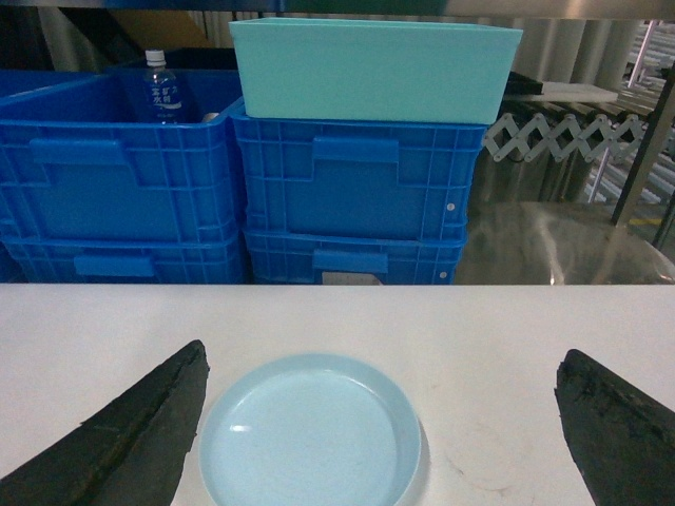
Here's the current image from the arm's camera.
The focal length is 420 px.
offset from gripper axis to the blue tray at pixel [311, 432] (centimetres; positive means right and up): (-4, -25)
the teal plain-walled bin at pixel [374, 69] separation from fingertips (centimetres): 43
